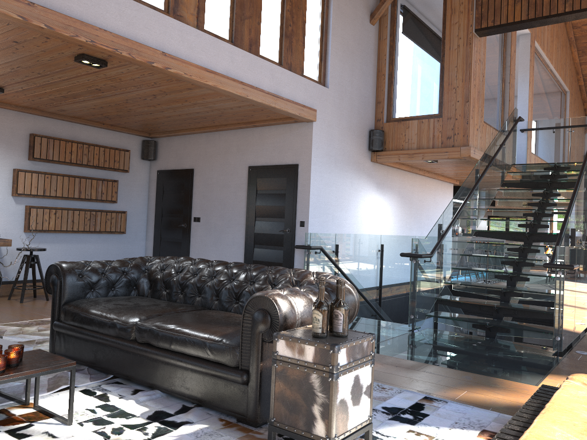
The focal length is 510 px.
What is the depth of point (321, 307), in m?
2.573
